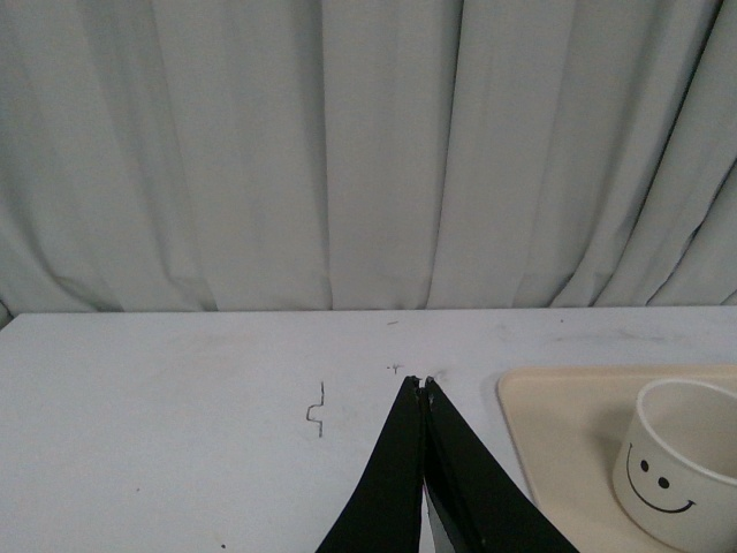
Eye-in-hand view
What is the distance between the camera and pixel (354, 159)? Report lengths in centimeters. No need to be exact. About 45 centimeters
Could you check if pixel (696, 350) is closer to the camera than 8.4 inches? No
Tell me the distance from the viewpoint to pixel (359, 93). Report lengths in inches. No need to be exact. About 16 inches
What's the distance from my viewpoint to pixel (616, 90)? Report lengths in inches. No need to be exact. About 17 inches
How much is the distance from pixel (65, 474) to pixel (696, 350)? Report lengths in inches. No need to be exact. About 25 inches
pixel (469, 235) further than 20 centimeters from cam Yes
